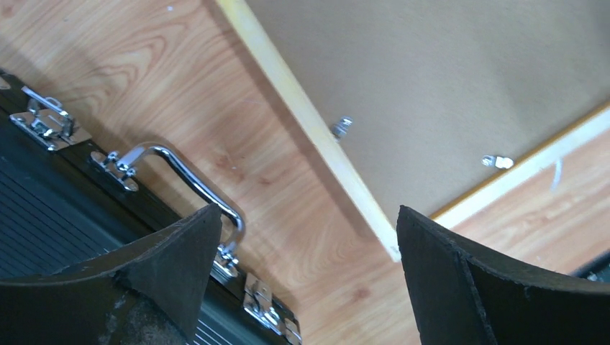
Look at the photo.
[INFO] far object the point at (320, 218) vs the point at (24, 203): point at (320, 218)
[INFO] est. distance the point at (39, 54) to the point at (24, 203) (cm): 10.8
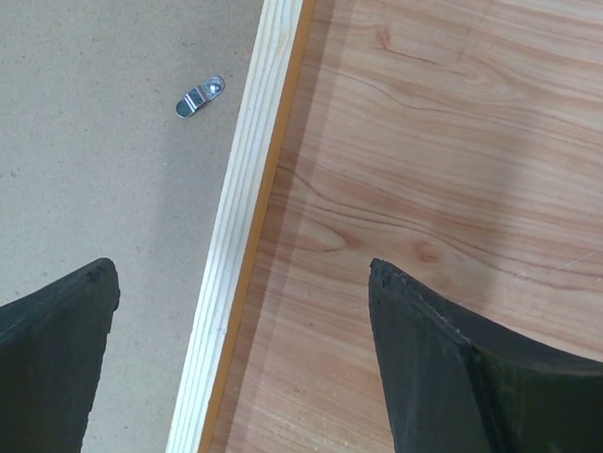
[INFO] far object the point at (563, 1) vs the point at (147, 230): point at (147, 230)
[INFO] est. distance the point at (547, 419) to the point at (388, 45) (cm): 15.2
